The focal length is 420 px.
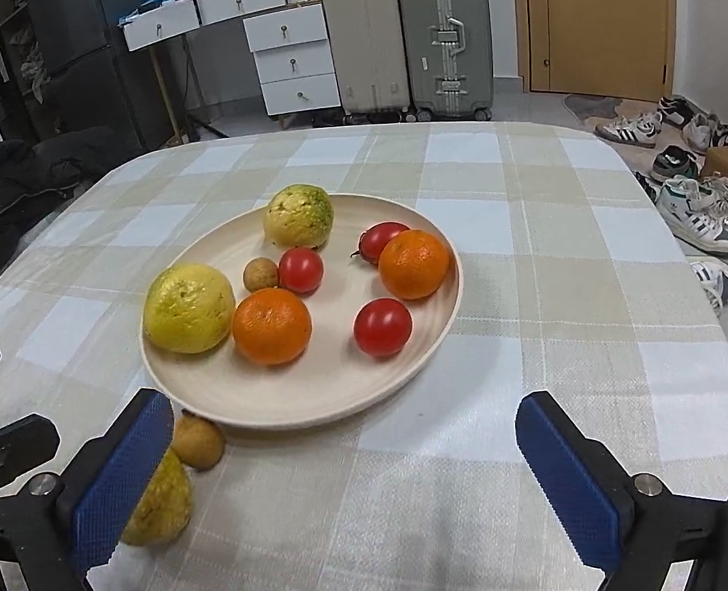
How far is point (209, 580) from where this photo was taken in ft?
0.47

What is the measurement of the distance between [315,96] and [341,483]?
1774mm

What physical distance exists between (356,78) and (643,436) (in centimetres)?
172.6

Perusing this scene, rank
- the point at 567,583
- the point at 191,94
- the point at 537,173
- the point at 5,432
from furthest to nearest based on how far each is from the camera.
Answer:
the point at 191,94 > the point at 537,173 > the point at 567,583 > the point at 5,432

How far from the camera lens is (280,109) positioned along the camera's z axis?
1.72 m

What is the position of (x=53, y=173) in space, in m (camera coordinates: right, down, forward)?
(-0.668, -0.260, 0.687)

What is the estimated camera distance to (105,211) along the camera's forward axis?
1.427ft

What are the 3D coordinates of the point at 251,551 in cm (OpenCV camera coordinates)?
(-4.8, 11.3, 15.3)

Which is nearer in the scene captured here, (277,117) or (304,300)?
(304,300)

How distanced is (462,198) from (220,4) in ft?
5.52

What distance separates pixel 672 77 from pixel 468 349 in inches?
99.20

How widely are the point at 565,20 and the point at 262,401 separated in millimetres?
2280

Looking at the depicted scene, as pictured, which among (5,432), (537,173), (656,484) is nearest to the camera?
(656,484)

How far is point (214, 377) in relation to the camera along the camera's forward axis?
0.740 feet

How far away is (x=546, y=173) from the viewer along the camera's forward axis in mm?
357

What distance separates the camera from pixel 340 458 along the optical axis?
0.19 metres

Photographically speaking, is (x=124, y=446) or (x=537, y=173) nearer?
(x=124, y=446)

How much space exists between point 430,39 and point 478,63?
213 mm

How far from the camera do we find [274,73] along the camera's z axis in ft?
5.24

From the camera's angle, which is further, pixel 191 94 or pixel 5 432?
pixel 191 94

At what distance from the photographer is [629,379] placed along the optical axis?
18.9cm

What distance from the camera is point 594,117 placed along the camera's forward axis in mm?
1605

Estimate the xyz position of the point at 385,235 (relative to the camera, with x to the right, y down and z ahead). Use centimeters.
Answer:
(1.4, -3.8, 26.6)
